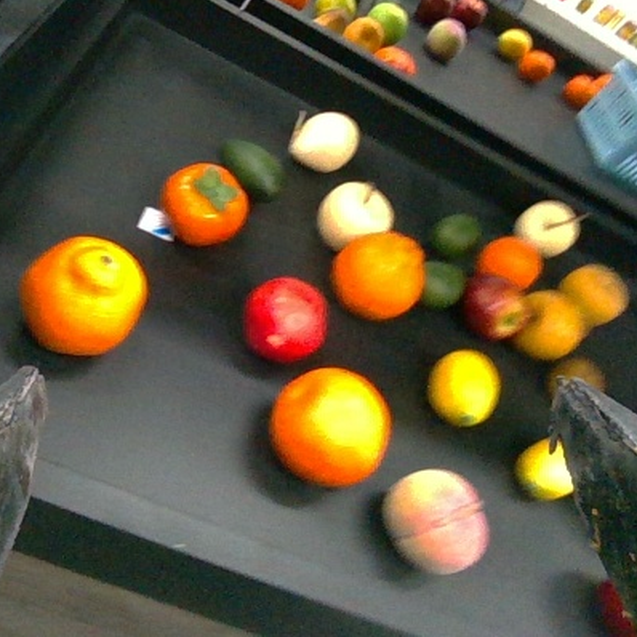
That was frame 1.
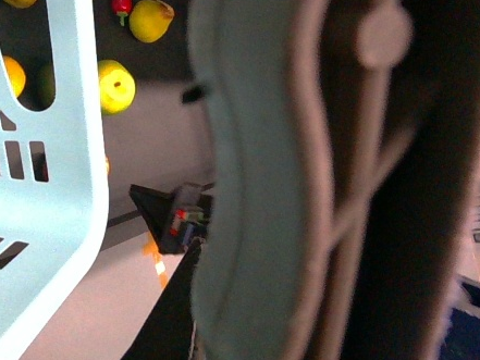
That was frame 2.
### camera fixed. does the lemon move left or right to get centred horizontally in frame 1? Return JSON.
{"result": "left"}

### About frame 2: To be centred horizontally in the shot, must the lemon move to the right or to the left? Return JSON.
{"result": "right"}

